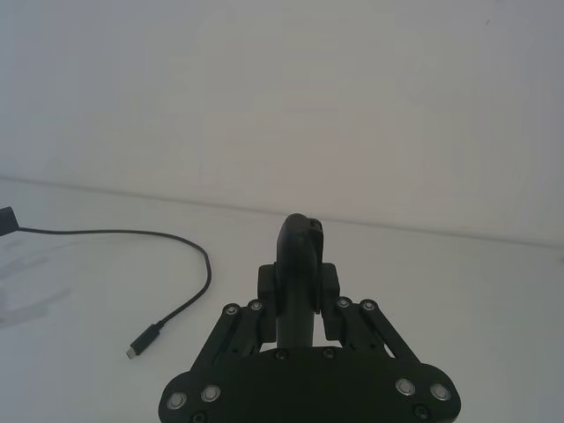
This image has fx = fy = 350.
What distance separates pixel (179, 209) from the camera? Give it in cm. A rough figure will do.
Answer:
I'd estimate 57 cm.
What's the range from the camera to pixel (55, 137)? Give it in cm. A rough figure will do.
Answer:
Roughly 66 cm.
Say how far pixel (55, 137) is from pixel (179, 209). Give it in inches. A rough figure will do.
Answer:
~12 in
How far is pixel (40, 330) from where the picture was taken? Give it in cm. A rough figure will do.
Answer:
Close to 33 cm.
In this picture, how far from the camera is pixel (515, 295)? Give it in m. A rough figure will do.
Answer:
0.37 m.
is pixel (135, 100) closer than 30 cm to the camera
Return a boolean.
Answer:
false
